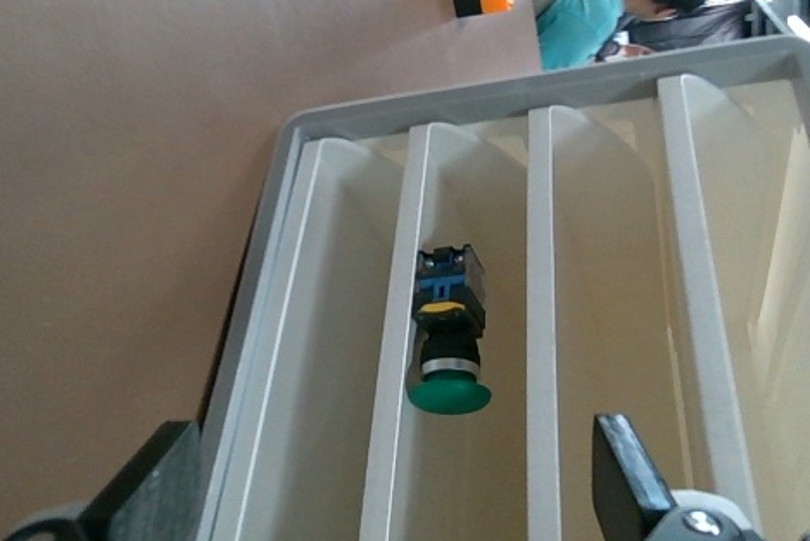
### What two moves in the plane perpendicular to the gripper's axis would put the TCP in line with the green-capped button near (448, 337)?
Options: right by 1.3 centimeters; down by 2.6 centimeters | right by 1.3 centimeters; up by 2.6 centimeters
right by 1.3 centimeters; down by 2.6 centimeters

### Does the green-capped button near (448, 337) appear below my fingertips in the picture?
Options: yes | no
no

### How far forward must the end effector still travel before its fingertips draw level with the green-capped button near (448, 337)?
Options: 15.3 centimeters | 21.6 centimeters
15.3 centimeters

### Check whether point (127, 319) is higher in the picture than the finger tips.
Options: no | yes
yes

